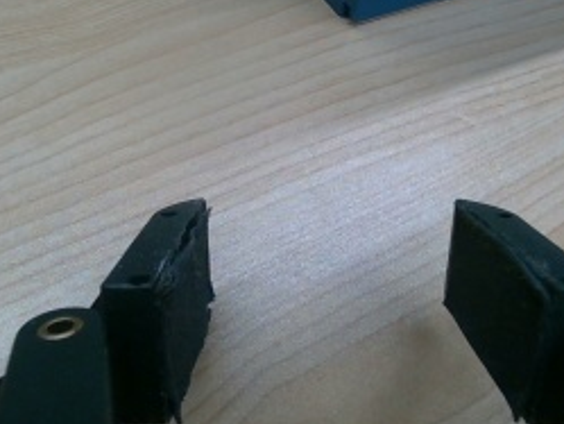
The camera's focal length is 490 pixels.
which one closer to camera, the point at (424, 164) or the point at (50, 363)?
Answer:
Closer: the point at (50, 363)
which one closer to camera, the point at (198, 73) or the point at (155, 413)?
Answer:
Closer: the point at (155, 413)
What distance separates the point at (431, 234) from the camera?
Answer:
Looks like 127 mm.
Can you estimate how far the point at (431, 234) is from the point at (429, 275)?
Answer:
About 12 mm.
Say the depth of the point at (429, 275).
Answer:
About 120 mm from the camera.
